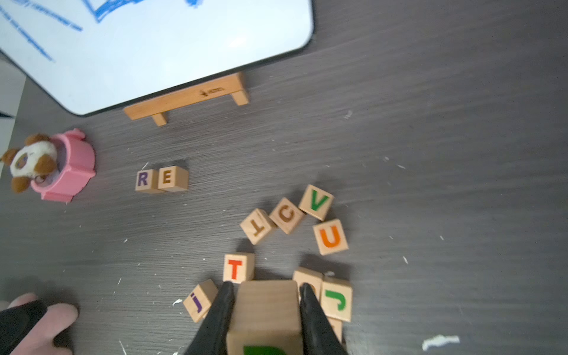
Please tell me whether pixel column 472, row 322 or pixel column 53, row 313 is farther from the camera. Pixel column 53, row 313 is farther.
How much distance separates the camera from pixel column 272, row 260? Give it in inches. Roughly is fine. Its depth is about 10 inches.
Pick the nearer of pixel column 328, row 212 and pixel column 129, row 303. That would be pixel column 328, row 212.
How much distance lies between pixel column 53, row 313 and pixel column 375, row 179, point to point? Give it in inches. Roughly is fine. 19 inches
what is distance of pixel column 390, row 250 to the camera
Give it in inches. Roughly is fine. It's roughly 9 inches from the lens.
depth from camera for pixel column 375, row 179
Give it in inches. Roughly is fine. 9 inches or so.
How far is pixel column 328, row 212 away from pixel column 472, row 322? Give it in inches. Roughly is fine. approx 6 inches
